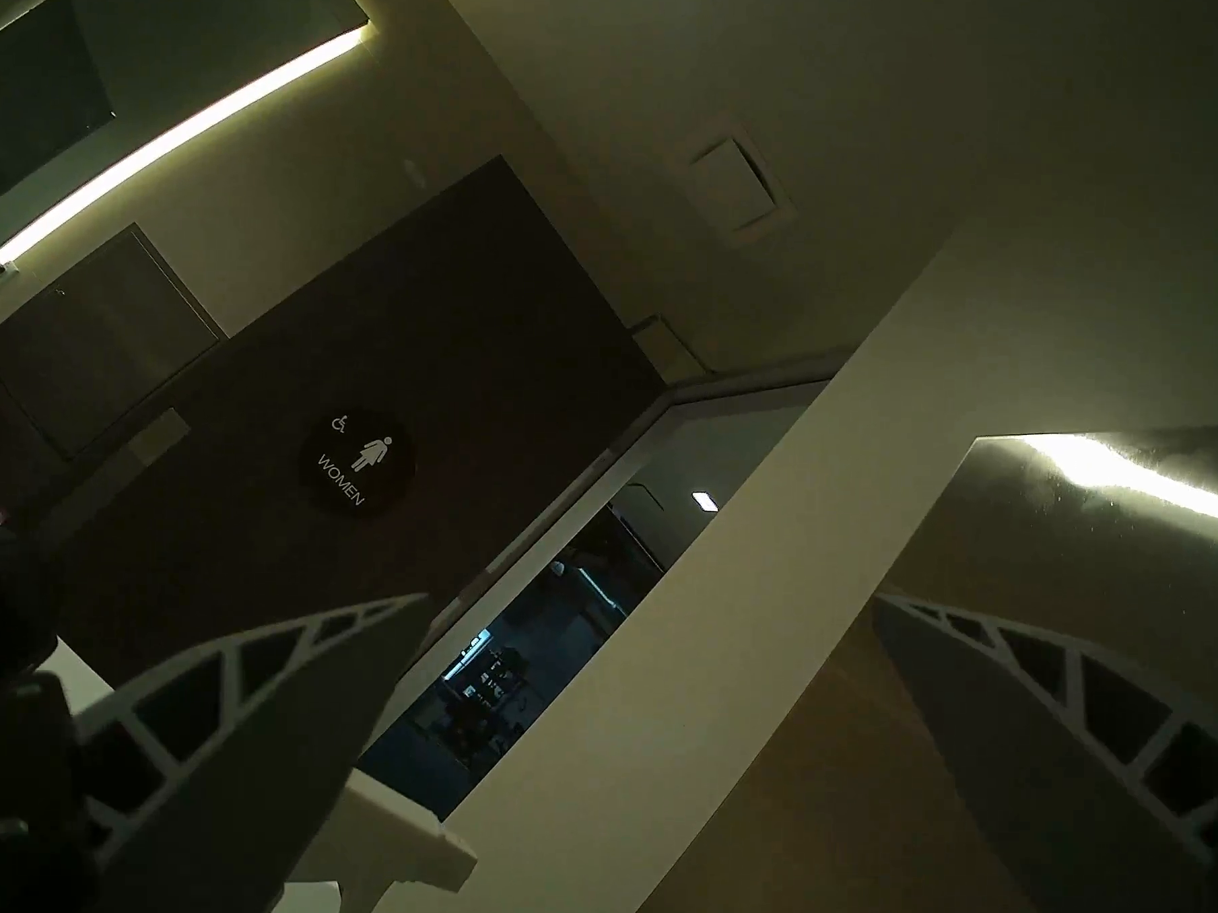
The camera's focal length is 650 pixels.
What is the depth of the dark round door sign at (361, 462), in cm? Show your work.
Physical size ≈ 29.0 cm
Opposite edges: (301, 449), (413, 474)
Apparent size = sqrt((413 - 301)^2 + (474 - 449)^2) = 115 px
Depth = focal length * physical size / apparent size = 650 * 29.0 / 115 = 163.9 cm
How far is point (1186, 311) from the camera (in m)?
0.43
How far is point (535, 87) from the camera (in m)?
2.07
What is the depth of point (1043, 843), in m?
0.06
